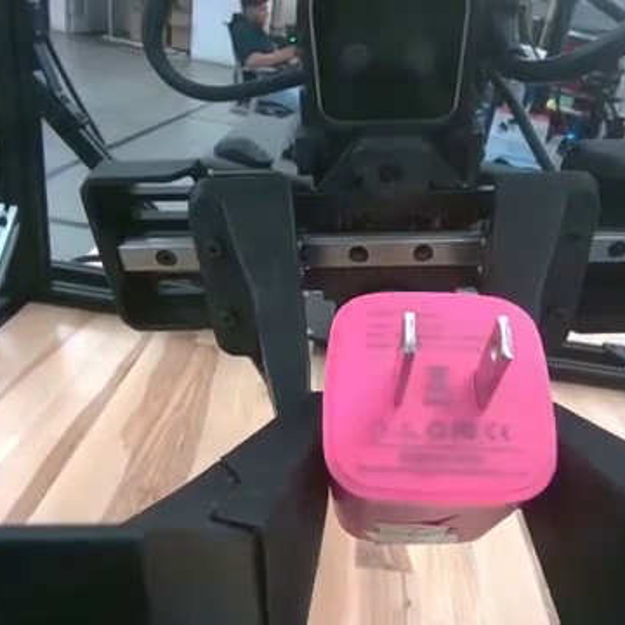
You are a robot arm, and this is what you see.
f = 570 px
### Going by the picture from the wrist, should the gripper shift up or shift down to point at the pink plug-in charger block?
Up

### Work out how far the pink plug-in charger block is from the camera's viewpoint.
8.6 cm

